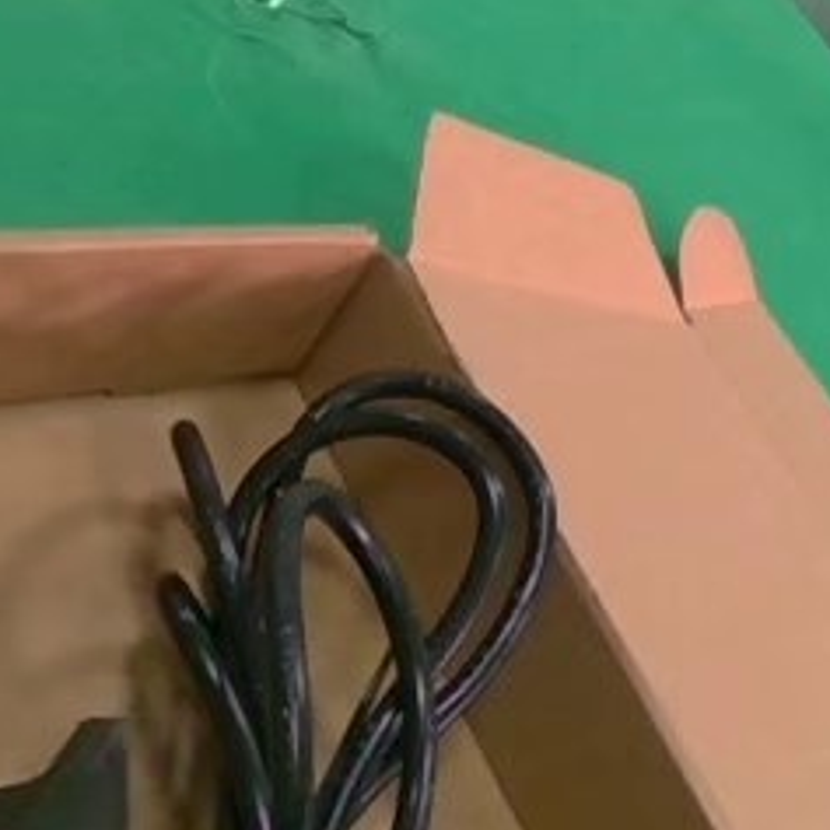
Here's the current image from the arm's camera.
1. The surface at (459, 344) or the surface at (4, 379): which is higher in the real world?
the surface at (459, 344)
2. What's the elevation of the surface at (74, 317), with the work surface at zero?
0.036 m
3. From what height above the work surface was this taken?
0.267 m
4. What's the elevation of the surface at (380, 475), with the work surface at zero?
0.016 m
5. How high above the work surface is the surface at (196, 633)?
0.020 m
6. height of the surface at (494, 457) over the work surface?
0.052 m
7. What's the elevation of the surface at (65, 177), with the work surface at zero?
0.000 m
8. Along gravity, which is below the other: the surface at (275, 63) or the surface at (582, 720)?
the surface at (275, 63)
